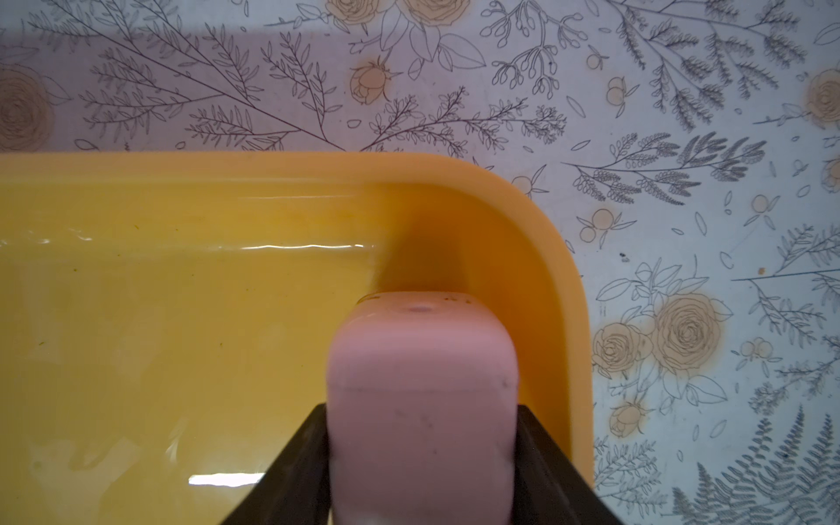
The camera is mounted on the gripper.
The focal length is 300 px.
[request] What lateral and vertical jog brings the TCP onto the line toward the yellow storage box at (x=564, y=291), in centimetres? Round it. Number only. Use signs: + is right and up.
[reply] (4, 4)
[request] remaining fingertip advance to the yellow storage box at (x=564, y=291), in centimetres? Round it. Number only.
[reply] 1
